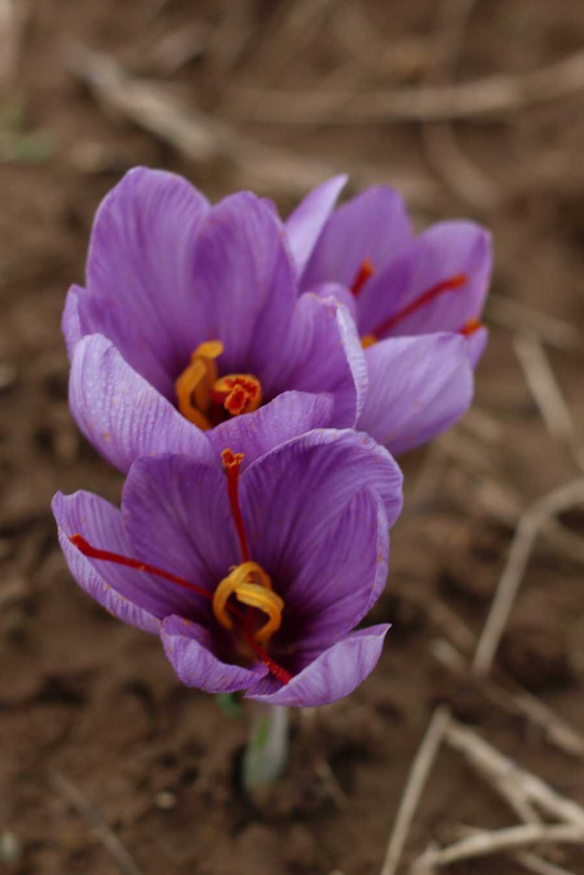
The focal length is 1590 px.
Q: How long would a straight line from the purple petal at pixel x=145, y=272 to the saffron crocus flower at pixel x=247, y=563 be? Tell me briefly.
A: 4.4 cm
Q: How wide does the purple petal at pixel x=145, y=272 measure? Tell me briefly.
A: Around 1.5 cm, I'd say.
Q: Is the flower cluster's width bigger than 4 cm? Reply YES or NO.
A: YES
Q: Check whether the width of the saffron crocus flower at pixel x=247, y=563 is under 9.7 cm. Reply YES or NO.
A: YES
